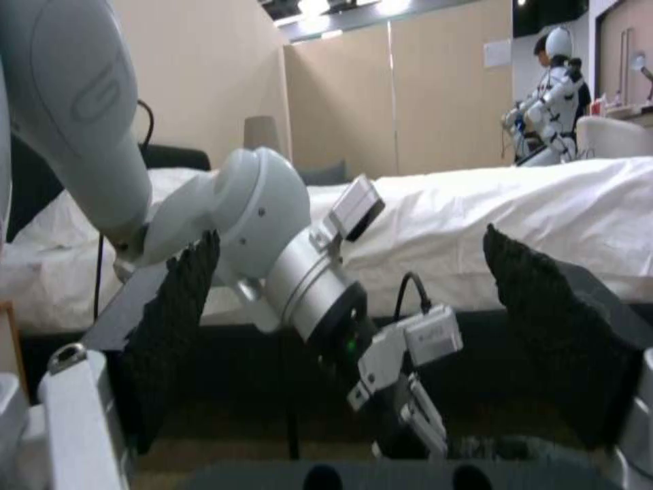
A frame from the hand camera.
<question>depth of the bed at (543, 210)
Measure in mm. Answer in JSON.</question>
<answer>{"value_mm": 745}</answer>
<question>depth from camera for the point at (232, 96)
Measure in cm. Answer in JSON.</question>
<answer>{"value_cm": 263.4}</answer>
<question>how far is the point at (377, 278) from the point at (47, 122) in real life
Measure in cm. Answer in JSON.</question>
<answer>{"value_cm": 60.8}</answer>
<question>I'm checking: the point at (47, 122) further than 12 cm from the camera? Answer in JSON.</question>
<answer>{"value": true}</answer>
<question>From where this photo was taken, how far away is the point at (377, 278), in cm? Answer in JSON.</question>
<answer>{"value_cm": 76.0}</answer>
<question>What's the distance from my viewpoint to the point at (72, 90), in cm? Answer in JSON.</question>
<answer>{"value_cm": 28.2}</answer>
